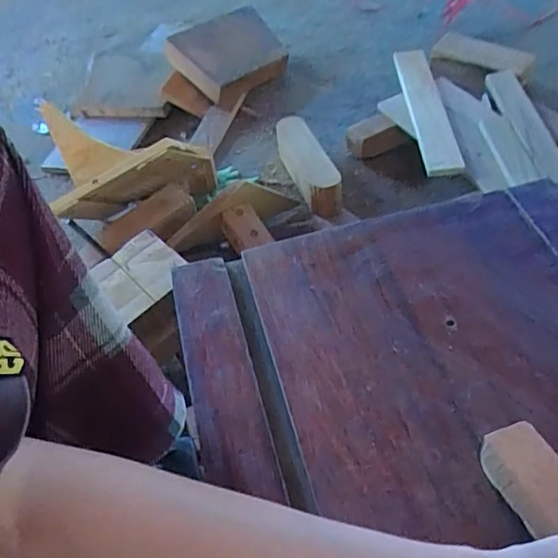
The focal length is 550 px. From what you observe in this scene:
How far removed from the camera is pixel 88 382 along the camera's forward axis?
1.079 feet

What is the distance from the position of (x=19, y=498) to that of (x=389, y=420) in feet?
0.93

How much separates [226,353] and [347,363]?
104 millimetres

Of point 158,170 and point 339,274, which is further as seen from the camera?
point 158,170

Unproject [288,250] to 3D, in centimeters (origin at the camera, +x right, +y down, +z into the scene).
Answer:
(1.0, -2.9, 55.1)

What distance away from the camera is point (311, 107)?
3.400 ft

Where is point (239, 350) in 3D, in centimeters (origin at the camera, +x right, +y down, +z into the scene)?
(-3.4, 6.1, 47.5)

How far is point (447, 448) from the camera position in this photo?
1.335 feet

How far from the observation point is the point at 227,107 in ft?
3.37

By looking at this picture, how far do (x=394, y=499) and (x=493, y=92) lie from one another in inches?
29.11

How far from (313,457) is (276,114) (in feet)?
2.61

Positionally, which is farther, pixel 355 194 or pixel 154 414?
pixel 355 194

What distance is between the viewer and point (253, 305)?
51.0 cm

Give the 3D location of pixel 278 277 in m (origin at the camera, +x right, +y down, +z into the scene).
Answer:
(0.000, -0.001, 0.527)

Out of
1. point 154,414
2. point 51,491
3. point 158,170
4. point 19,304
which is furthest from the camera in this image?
point 158,170

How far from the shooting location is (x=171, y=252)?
648mm

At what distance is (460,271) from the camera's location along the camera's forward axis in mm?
515

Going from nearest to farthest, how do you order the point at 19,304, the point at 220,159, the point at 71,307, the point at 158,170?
the point at 19,304 < the point at 71,307 < the point at 158,170 < the point at 220,159

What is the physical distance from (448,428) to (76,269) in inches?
11.50

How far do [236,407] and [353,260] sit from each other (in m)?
0.19

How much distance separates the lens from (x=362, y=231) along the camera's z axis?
55.2cm

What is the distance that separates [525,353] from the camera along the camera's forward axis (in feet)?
1.48

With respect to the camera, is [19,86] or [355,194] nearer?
[355,194]
